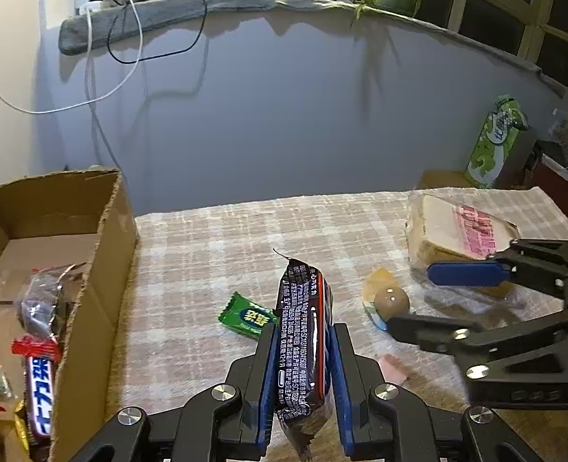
the spot at (427, 181) range from camera ... 88 cm.
camera range to the spot at (245, 186) ... 77 cm.
est. distance the spot at (149, 378) to the spot at (299, 174) ... 67 cm.
distance camera to the spot at (299, 174) ... 78 cm.
depth reading for the spot at (483, 393) ... 9 cm.
nearer the camera, the spot at (510, 99) or the spot at (370, 405) ... The spot at (370, 405).
measured depth of the spot at (149, 378) ... 16 cm.
